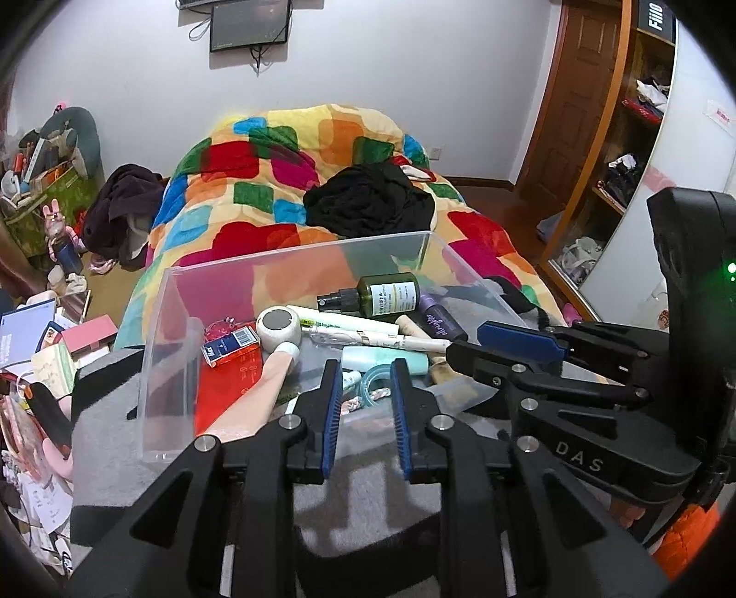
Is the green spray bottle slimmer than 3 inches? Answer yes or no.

yes

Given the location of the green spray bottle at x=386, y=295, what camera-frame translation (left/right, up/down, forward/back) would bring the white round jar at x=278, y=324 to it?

right by 3.6 inches, up by 1.0 inches, forward by 0.8 inches

